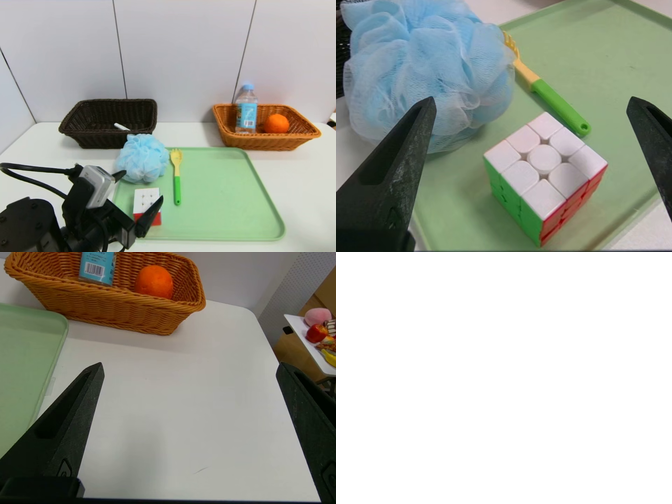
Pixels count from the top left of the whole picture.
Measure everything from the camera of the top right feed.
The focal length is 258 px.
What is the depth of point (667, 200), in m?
0.089
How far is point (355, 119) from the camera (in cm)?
16.6
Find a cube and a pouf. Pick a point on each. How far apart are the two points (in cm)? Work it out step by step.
Cube: pixel (544, 176), depth: about 15.2 cm
Pouf: pixel (423, 61), depth: about 16.7 cm
Offset across the image: about 10.5 cm
Depth offset = 16.7 - 15.2 = 1.5 cm
Distance = sqrt(offset across the image^2 + depth offset^2) = sqrt(10.5^2 + 1.5^2) = 10.6 cm
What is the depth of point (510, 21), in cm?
34.5
